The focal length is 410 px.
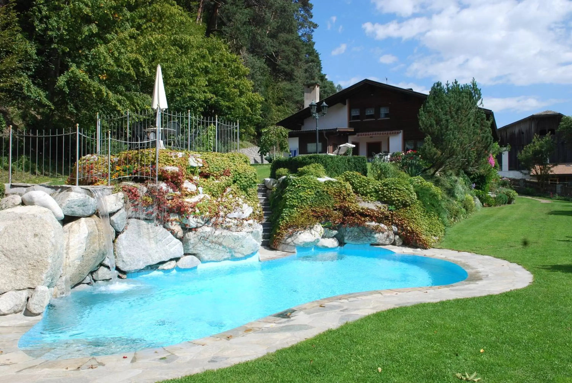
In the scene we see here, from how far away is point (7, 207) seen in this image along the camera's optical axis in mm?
8734

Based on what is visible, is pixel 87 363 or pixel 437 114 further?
pixel 437 114

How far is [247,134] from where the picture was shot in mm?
37312

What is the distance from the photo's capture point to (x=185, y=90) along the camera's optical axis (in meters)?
24.9

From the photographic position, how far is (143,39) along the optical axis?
19922 mm

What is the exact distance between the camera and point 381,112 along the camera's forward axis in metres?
31.7

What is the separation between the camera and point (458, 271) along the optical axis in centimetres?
1028

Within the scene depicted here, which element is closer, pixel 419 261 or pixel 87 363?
pixel 87 363

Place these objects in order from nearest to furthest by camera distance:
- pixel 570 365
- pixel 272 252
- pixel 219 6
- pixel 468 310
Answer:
pixel 570 365 → pixel 468 310 → pixel 272 252 → pixel 219 6

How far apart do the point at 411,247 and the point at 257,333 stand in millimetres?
9174

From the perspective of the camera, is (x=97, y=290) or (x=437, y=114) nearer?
(x=97, y=290)

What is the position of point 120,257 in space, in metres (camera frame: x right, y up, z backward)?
(-4.14, -1.65, -10.20)

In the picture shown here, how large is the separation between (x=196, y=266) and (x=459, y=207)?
40.5 feet

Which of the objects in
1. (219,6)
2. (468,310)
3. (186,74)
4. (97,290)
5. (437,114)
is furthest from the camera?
(219,6)

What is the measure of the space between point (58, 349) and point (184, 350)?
207 cm

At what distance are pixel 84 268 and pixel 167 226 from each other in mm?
2690

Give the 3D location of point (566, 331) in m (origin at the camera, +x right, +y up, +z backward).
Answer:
(3.50, -1.75, -5.11)

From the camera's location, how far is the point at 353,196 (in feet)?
47.6

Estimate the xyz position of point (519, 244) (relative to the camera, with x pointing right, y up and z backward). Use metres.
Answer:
(7.20, -1.62, -12.61)

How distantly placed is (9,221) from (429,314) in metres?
7.42

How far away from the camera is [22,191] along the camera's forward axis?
979cm

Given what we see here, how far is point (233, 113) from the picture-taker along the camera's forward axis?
2861cm

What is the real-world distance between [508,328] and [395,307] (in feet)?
5.66
